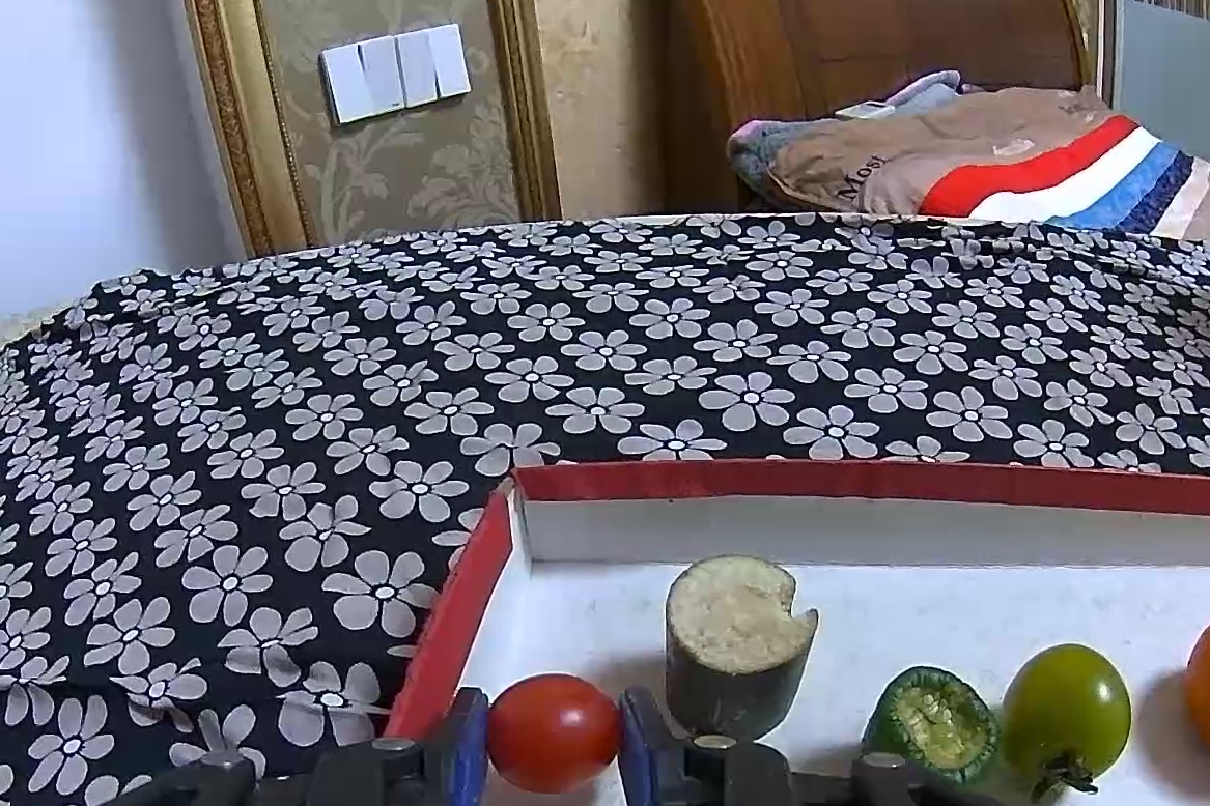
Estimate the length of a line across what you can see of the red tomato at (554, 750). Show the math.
True span ≈ 2.2 cm
Opposite edges: (554, 673), (554, 794)
Span in pixels = 794 - 673 = 121 px
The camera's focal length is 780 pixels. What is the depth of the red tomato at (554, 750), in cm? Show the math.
Depth = focal length * true span / span in pixels = 780 * 2.2 / 121 = 14.2 cm
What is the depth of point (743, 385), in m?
0.31
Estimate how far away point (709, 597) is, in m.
0.17
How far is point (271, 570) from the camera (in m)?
0.26
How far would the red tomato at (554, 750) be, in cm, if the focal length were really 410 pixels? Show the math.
Depth = focal length * true span / span in pixels = 410 * 2.2 / 121 = 7.5 cm
